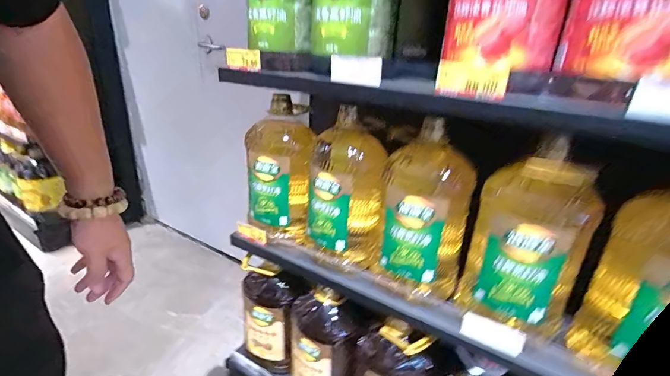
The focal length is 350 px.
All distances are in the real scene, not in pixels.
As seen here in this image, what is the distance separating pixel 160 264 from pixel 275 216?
1063 millimetres

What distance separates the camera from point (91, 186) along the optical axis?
420mm

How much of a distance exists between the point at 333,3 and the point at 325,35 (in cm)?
4.9

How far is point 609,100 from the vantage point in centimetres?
42.6

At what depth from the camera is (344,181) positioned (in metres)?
0.672

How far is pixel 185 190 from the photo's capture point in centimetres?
197.4

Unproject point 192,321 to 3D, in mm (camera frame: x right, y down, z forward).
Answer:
(-537, 501, 1311)

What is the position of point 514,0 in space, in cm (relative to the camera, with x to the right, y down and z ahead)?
(23.5, -24.5, 45.6)

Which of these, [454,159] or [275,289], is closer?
[454,159]

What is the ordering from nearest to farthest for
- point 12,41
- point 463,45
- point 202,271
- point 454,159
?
point 12,41 < point 463,45 < point 454,159 < point 202,271

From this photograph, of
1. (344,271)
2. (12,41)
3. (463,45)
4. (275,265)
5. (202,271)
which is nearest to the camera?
(12,41)

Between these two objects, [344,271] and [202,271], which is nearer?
[344,271]

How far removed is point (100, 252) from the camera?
44.3 centimetres

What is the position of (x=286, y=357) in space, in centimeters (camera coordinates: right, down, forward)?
(-12.7, 44.4, 91.2)

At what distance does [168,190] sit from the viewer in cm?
196.2

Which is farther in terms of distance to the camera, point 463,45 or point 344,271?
point 344,271

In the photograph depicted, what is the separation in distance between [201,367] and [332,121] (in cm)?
92.4

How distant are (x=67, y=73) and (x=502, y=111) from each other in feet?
1.750

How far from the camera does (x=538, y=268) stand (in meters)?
0.529

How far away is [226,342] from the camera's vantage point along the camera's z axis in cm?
121.0

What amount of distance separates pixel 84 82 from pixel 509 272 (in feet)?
2.083

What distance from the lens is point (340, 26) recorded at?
576 mm

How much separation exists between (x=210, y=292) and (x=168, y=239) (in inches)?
20.35
